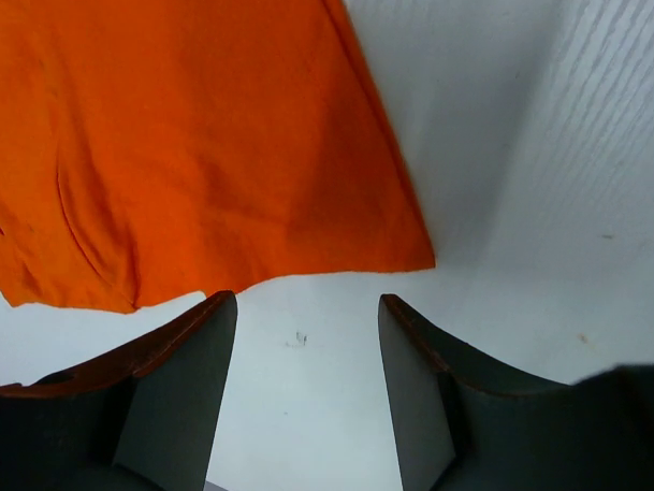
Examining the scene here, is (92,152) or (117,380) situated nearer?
(117,380)

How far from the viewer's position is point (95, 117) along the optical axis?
17.0 cm

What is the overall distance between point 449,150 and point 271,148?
0.207ft

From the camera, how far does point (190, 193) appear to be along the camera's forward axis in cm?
17.9

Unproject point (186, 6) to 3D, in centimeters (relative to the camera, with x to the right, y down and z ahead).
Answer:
(-4.4, -7.5, 13.2)

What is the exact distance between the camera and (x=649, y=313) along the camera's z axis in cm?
14.4

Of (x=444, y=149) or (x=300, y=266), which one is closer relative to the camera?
(x=444, y=149)

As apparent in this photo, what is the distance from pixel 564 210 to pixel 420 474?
0.09 metres

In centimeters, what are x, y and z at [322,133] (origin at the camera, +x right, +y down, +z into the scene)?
(-0.2, -3.8, 14.4)

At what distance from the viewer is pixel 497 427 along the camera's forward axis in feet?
0.17

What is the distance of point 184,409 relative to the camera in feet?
0.32

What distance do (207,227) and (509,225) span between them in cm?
12.3

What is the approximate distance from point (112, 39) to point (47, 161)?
8.1 cm

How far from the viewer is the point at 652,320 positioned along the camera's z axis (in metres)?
0.14

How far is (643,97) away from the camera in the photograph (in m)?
0.11

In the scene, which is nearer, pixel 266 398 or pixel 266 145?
pixel 266 145

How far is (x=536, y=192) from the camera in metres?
0.13

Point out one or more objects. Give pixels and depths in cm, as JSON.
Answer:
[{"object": "orange t-shirt", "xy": [199, 129], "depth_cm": 15.9}]
